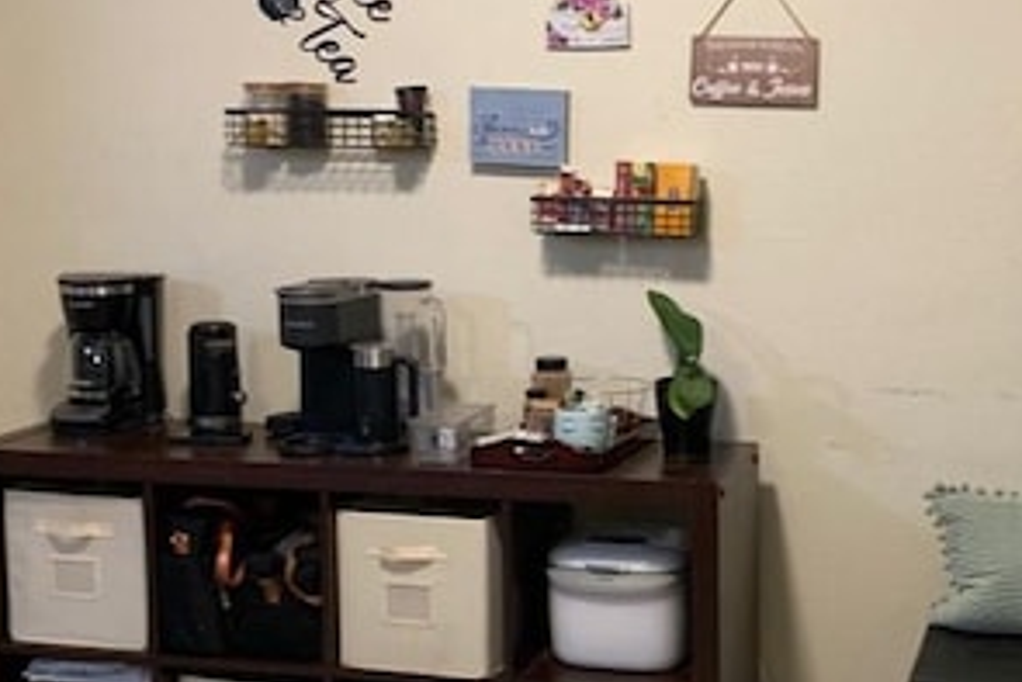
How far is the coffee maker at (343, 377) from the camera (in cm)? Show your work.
Edge pixels: (343, 279), (343, 454)
Physical size: about 31.8 cm
Apparent size = 454 - 279 = 175 px
Focal length: about 1600 px
Depth = focal length * physical size / apparent size = 1600 * 31.8 / 175 = 290.7 cm
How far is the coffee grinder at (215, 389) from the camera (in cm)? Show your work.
Edge pixels: (216, 319), (215, 443)
Physical size: about 23.3 cm
Apparent size = sqrt((216 - 215)^2 + (443 - 319)^2) = 124 px
Depth = focal length * physical size / apparent size = 1600 * 23.3 / 124 = 300.6 cm
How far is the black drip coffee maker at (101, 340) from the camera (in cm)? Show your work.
Edge pixels: (107, 271), (107, 428)
Physical size: about 30.3 cm
Apparent size = 428 - 271 = 157 px
Depth = focal length * physical size / apparent size = 1600 * 30.3 / 157 = 308.8 cm
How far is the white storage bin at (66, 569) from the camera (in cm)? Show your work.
Edge pixels: (75, 494), (75, 648)
Physical size: about 28.4 cm
Apparent size = 648 - 494 = 154 px
Depth = focal length * physical size / apparent size = 1600 * 28.4 / 154 = 295.1 cm
